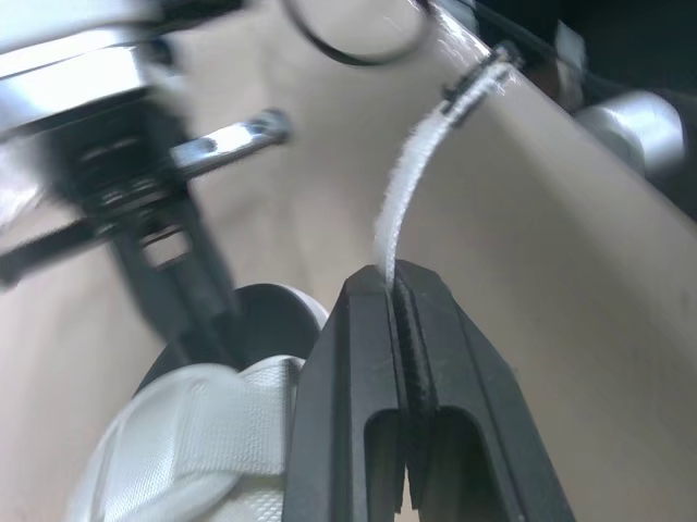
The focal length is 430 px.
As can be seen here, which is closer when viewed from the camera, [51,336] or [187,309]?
[187,309]

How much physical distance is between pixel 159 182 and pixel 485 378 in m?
0.122

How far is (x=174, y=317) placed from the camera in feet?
0.491

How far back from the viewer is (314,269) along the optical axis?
0.205 metres

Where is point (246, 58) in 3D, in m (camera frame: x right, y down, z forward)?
(-0.075, -0.144, 0.306)

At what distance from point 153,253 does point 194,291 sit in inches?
0.94

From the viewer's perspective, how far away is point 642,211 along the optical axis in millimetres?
156

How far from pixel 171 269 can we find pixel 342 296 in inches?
3.93

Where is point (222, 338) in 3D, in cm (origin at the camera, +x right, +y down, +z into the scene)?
(-4.5, 2.8, 15.2)

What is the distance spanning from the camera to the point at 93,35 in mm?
104

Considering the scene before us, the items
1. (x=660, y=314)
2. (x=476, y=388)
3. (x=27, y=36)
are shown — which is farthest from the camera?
(x=660, y=314)

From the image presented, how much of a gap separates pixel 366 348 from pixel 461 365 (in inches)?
0.56

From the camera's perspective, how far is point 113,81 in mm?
111

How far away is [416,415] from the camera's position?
0.061 m

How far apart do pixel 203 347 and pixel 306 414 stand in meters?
0.102

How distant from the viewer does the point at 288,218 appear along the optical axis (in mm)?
229

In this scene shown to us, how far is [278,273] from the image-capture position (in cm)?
21.4

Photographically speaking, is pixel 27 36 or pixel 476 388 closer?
pixel 476 388

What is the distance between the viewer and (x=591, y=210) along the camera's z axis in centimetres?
16.4

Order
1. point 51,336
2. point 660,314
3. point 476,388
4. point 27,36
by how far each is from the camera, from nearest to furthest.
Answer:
point 476,388 → point 27,36 → point 660,314 → point 51,336

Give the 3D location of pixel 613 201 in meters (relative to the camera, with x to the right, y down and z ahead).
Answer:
(0.099, -0.022, 0.162)

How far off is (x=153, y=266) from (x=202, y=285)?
0.71 inches

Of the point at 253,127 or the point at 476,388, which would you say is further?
the point at 253,127
